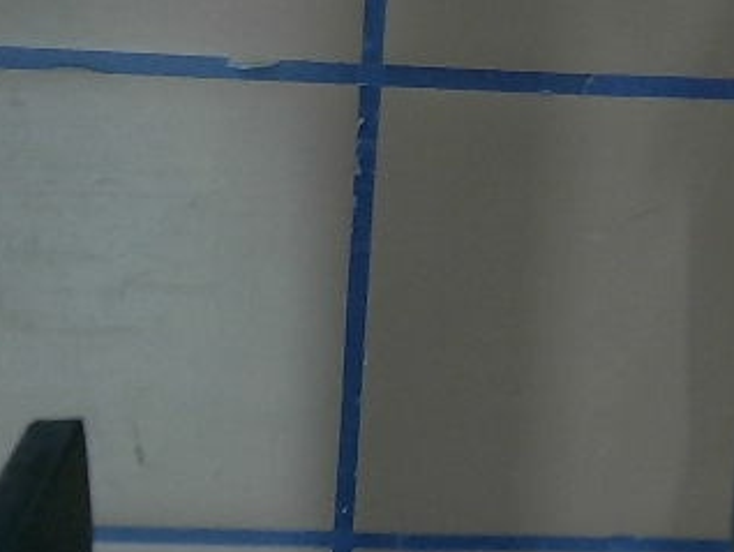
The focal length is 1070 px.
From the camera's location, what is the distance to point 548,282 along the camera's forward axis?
1.674 feet

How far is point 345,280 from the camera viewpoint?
1.649 ft

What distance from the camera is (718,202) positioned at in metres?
0.508

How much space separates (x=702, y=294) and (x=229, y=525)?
253 mm

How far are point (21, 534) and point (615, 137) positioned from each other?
0.424m

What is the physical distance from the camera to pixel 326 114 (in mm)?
485

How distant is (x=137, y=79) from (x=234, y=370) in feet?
0.470

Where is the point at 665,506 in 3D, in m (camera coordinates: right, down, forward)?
(0.146, 0.112, 0.539)

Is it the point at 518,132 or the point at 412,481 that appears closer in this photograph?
the point at 518,132

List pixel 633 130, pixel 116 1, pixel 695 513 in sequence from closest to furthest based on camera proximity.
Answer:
pixel 116 1 → pixel 633 130 → pixel 695 513

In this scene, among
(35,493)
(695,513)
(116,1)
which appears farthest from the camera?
(695,513)

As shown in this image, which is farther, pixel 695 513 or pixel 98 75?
pixel 695 513

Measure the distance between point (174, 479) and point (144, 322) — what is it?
79 mm

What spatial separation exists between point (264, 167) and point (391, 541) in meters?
0.195

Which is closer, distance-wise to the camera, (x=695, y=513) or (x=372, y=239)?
(x=372, y=239)

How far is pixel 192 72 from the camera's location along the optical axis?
0.475 m

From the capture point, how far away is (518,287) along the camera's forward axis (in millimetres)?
510

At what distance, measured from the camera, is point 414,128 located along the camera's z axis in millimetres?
489

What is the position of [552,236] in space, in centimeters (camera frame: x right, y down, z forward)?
(8.7, -1.9, 50.5)

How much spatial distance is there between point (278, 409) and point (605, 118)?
0.206 metres

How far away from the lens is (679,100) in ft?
1.626

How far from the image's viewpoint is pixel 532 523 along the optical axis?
53.6 centimetres

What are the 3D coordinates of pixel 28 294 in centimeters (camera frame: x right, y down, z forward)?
(-15.7, 0.9, 49.2)
